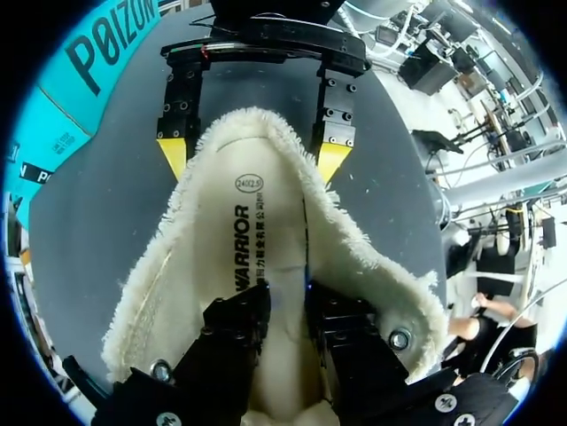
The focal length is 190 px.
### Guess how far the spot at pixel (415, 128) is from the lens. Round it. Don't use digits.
Forty-six inches

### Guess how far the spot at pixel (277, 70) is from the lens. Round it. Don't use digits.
Six inches

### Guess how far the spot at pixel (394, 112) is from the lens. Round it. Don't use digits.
Seven inches

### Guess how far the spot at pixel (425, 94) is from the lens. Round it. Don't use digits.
Fifty-two inches

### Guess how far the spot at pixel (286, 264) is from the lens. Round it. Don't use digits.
Four inches

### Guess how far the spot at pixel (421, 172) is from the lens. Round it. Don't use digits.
Seven inches

